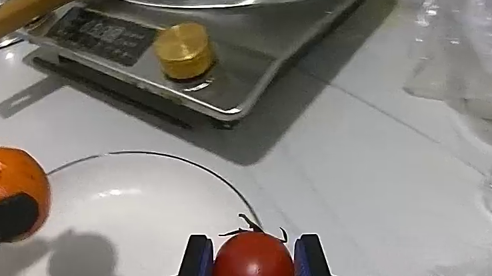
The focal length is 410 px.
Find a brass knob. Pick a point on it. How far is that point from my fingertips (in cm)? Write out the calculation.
Where the fingertips would meet: at (255, 251), depth ≈ 12.9 cm
Brass knob: at (182, 46), depth ≈ 26.7 cm
Forward = object depth − fingertip depth = 26.7 − 12.9 = 13.8 cm
Right of the fingertips ≈ -4.8 cm
Down from the fingertips ≈ -9.8 cm
Straight-line distance = √(forward² + right² + down²) = √(13.8² + (-4.8)² + (-9.8)²) = 17.6 cm
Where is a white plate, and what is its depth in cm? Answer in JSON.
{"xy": [123, 218], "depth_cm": 26.0}
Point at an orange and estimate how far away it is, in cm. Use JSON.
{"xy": [0, 173], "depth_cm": 14.9}
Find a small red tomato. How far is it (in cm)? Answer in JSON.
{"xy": [252, 266], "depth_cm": 11.1}
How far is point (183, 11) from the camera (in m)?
0.342
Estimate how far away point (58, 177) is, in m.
0.256
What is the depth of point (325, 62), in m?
0.432
